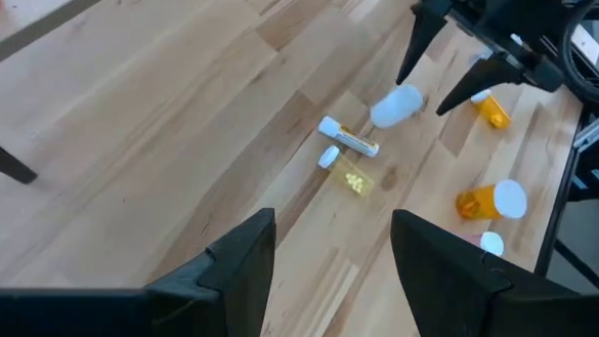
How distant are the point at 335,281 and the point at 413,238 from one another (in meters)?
0.275

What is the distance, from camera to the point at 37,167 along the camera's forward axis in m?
0.276

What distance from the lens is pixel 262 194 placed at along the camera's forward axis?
338 millimetres

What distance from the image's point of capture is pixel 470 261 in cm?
6.8

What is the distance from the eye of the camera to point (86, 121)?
11.66 inches

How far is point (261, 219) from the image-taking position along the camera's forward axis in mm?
96

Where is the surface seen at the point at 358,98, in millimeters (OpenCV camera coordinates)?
(74, -86, 408)

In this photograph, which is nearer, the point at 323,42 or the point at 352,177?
the point at 352,177

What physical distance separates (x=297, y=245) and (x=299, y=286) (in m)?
0.040

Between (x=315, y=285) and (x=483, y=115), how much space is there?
0.356 meters

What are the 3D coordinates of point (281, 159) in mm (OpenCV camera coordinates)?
(-19, -10, 353)

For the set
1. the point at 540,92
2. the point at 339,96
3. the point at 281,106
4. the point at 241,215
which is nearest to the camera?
the point at 241,215

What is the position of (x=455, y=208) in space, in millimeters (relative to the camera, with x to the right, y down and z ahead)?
(202, 52, 423)

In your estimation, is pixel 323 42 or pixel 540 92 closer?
pixel 323 42

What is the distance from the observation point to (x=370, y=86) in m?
0.420

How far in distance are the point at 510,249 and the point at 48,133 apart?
0.541m

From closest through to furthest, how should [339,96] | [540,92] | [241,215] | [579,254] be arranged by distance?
[241,215]
[339,96]
[540,92]
[579,254]

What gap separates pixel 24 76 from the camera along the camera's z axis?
287 millimetres

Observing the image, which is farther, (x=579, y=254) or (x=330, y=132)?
(x=579, y=254)

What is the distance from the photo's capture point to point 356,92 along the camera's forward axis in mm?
410

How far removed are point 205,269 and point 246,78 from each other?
32.0cm

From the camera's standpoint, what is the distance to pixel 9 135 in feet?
0.900

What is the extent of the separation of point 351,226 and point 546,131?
1.338 feet
